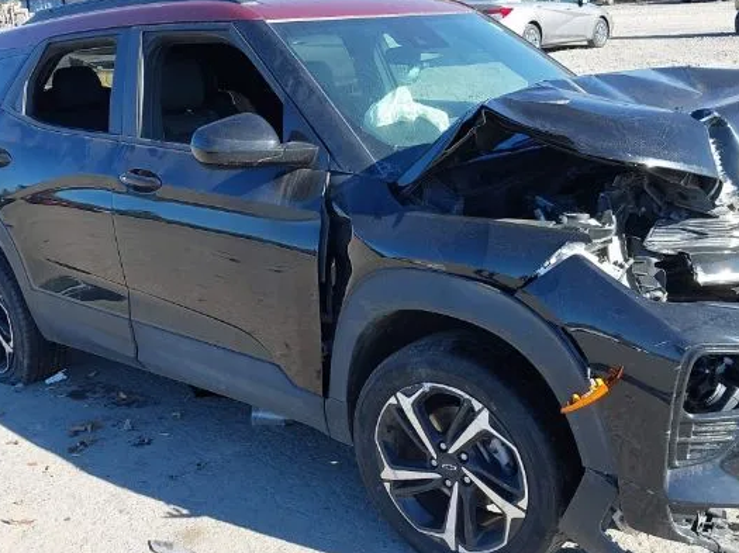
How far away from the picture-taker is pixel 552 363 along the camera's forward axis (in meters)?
2.73

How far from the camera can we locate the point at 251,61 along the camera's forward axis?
12.3 ft

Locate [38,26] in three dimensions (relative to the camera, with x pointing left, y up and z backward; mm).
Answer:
(1692, 1283, -4936)

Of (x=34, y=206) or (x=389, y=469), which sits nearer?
(x=389, y=469)

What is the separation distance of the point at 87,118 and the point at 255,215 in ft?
5.28

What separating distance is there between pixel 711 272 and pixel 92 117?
3.10 meters

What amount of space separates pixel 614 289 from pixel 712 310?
28 centimetres

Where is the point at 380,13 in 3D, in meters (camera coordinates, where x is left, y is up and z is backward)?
(-0.05, 1.16, -4.17)

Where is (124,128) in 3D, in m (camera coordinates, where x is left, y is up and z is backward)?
(1.06, 0.64, -4.17)

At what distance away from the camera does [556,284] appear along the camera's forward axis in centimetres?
273

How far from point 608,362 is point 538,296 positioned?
286 mm

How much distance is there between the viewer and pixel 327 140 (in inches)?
136

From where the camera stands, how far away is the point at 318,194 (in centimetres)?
338

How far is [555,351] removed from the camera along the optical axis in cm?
272

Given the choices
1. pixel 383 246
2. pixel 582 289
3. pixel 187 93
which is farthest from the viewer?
pixel 187 93

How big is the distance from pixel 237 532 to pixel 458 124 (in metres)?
1.76

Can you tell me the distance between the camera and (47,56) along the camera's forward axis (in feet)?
15.8

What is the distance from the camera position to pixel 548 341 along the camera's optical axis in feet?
8.97

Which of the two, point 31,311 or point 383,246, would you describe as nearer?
point 383,246

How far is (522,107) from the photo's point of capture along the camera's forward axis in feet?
9.65

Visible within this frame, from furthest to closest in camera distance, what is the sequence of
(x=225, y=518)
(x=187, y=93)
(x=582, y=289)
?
(x=187, y=93) > (x=225, y=518) > (x=582, y=289)

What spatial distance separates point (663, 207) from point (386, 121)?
1116 millimetres

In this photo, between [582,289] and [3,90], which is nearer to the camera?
[582,289]
